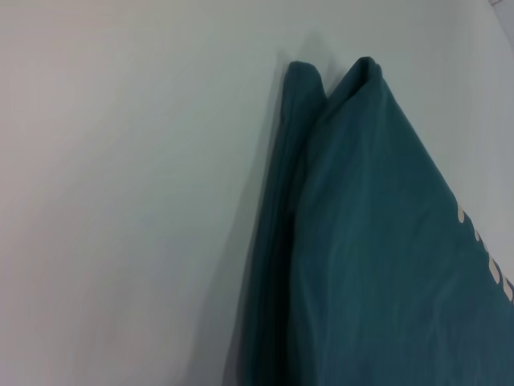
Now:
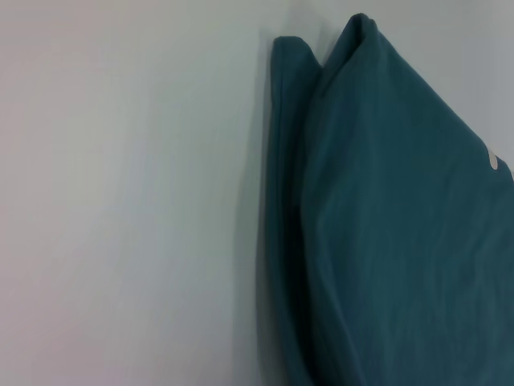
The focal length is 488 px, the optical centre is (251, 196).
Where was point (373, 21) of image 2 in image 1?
[378, 66]
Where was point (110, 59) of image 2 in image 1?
[150, 45]
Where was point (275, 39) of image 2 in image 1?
[291, 63]
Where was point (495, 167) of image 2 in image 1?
[461, 221]
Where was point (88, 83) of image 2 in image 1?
[128, 62]
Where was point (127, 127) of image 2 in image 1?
[156, 110]
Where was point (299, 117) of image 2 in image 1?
[303, 136]
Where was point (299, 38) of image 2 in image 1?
[313, 65]
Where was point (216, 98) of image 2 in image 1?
[235, 102]
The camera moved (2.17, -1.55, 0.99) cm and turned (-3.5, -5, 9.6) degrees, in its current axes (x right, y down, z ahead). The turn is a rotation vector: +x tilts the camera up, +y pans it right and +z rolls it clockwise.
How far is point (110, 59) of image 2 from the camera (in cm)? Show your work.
Match in image 1: (150, 45)
Lens distortion: small
With the camera's turn undone = (150, 45) rotated by (3.5, 5, -9.6) degrees = (166, 30)
Shift in x = 166 - 110 = 56 px
Pixels from centre = 166 - 251 = -85 px
Depth = (focal length * move right - pixels from centre * move ahead) / shift = (488 * 2.17 - (-85) * 0.99) / 56 = (1058.96 - (-84.15)) / 56 = 1143.11 / 56 = 20.4 cm
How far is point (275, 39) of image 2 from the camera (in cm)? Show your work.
Match in image 1: (291, 63)
Lens distortion: small
With the camera's turn undone = (291, 63) rotated by (3.5, 5, -9.6) degrees = (309, 21)
Shift in x = 309 - 275 = 34 px
Pixels from centre = 309 - 251 = 58 px
Depth = (focal length * move right - pixels from centre * move ahead) / shift = (488 * 2.17 - 58 * 0.99) / 34 = (1058.96 - 57.42) / 34 = 1001.54 / 34 = 29.5 cm
